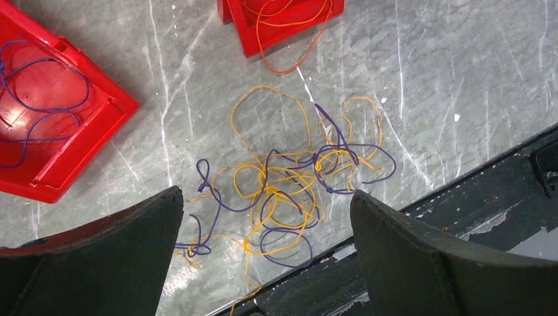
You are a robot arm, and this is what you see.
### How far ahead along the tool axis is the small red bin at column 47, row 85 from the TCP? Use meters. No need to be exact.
0.15 m

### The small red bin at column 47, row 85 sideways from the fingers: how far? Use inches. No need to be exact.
left 9 in

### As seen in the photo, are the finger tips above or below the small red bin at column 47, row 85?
below

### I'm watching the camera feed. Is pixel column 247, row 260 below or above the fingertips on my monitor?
below

